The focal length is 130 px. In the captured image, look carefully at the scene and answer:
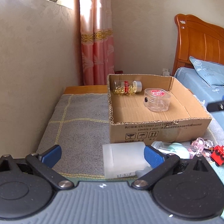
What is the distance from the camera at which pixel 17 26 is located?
165 millimetres

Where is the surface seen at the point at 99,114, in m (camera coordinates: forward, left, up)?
(0.361, 0.036, -0.006)

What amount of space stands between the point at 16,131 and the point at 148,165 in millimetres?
263

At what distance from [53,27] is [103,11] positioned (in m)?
0.411

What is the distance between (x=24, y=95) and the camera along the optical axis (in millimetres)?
236

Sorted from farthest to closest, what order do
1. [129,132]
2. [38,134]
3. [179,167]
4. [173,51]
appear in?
[173,51]
[38,134]
[129,132]
[179,167]

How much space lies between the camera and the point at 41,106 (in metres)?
0.319

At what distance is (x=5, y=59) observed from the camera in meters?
0.160

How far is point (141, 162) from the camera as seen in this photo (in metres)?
0.208

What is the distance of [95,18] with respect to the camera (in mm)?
544

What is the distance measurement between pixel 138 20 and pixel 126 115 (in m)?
1.235

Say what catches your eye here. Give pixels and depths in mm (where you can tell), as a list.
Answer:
- pink trinket (198, 143): 228 mm
- red label (158, 93): 360 mm
- grey mat (76, 124): 327 mm
- red toy train (220, 152)
- frosted white container (124, 159): 212 mm
- cardboard box (156, 127): 239 mm

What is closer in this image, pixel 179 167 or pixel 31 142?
pixel 179 167

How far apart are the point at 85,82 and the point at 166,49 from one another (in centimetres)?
105.9

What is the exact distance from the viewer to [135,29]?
113.6cm

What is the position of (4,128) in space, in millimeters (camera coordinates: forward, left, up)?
(169, 193, -29)

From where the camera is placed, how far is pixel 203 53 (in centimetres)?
106.1

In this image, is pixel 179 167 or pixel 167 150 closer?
pixel 179 167
